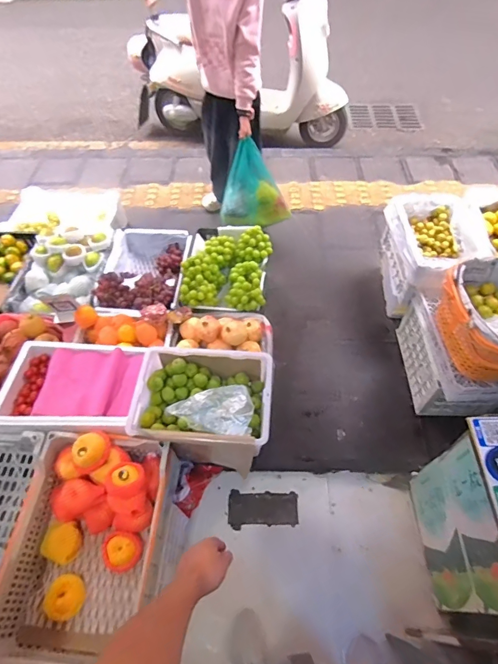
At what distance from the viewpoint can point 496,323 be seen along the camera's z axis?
1.274m

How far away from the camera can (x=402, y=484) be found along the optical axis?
4.783ft

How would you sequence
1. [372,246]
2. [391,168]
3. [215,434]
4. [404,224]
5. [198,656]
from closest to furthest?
[215,434] < [198,656] < [404,224] < [372,246] < [391,168]

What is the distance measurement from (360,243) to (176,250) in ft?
3.278

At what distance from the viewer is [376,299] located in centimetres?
191.5

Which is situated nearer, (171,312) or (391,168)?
(171,312)

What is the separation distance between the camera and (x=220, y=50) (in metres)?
1.582

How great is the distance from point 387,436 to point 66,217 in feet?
6.685

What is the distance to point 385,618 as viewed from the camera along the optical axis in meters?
1.284

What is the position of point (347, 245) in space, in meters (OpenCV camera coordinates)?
(0.541, -0.473, 2.175)

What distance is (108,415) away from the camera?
3.914ft

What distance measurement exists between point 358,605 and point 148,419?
3.098 feet

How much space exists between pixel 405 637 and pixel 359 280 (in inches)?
56.93

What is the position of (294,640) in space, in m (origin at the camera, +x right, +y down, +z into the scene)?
(0.147, 1.006, 1.278)

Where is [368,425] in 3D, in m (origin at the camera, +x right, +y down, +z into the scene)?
(0.469, 0.366, 1.545)

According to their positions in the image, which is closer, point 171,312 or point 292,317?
point 171,312

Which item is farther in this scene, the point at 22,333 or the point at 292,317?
the point at 292,317

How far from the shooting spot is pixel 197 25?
1.605 meters

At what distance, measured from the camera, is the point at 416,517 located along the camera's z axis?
1.383 metres

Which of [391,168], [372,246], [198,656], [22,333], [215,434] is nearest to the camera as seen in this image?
[215,434]

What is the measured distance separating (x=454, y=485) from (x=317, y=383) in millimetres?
652

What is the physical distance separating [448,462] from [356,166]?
2068 mm

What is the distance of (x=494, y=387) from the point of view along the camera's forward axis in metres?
1.334
